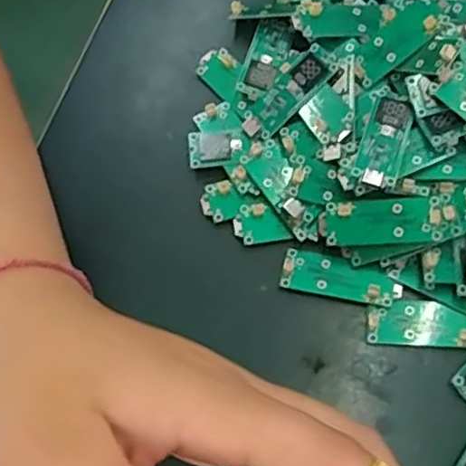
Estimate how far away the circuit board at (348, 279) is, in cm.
27.6
